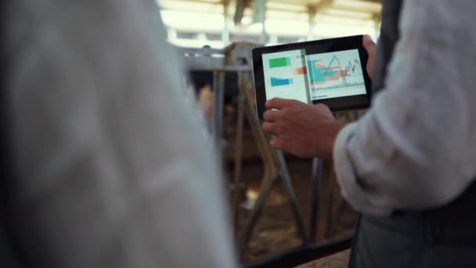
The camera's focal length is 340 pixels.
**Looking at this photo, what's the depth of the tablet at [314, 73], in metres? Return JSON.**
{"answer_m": 0.691}

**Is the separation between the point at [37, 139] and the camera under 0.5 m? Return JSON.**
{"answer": true}

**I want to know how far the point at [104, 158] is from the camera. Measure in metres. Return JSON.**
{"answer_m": 0.257}

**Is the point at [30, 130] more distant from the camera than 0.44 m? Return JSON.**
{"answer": false}

